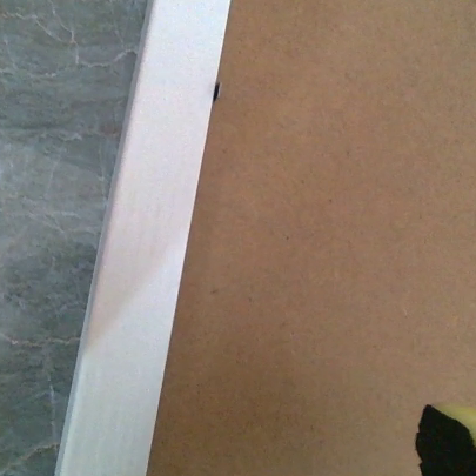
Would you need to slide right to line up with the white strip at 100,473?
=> no
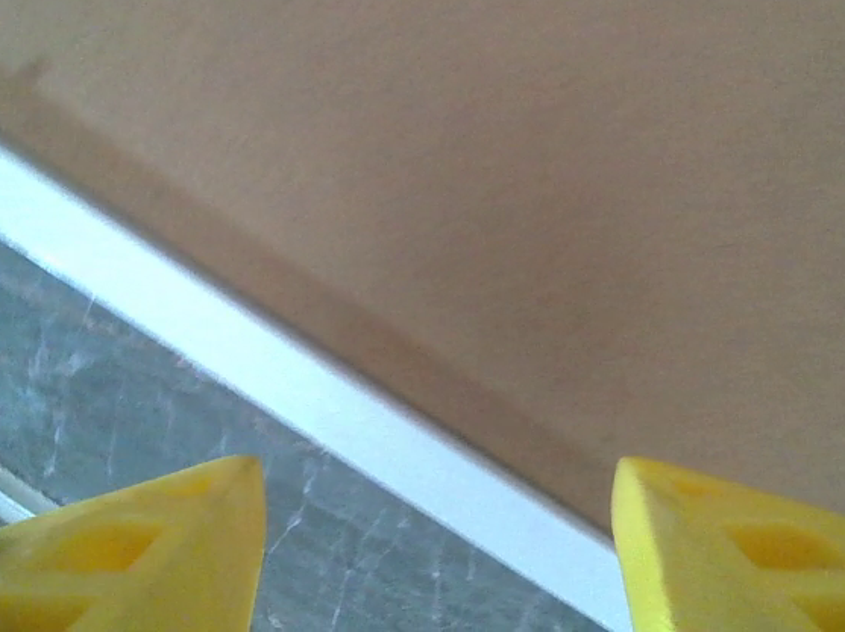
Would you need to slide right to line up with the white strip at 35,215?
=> no
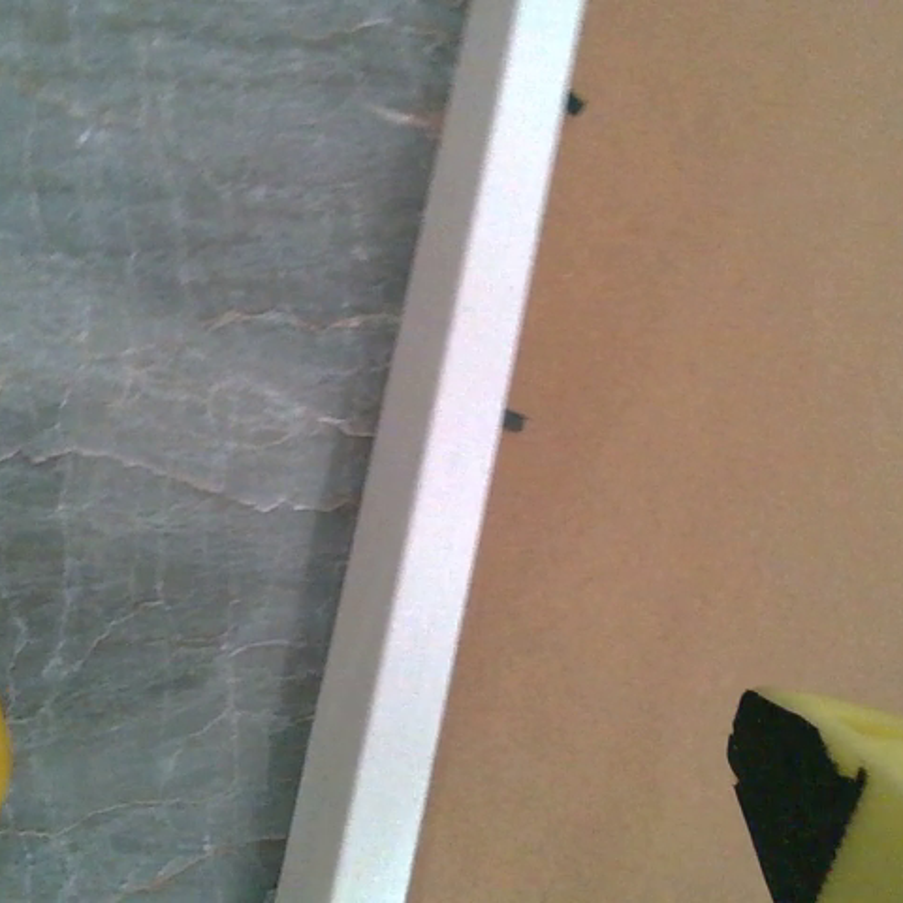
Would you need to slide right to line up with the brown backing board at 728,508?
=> yes
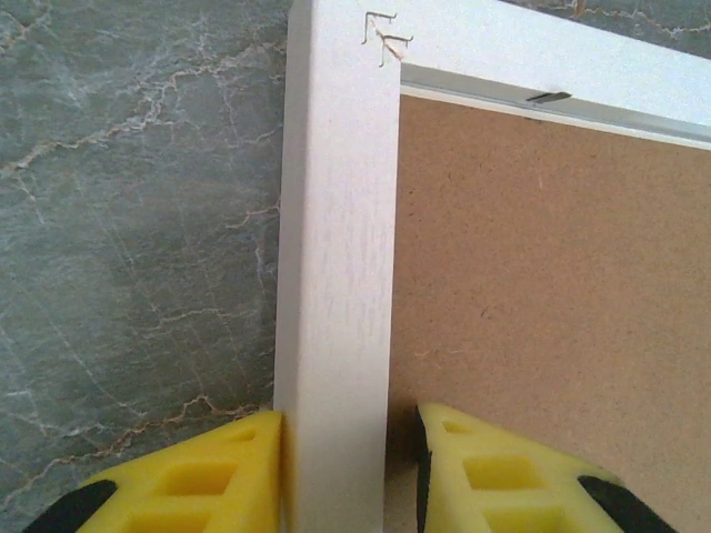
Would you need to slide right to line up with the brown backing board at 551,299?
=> yes
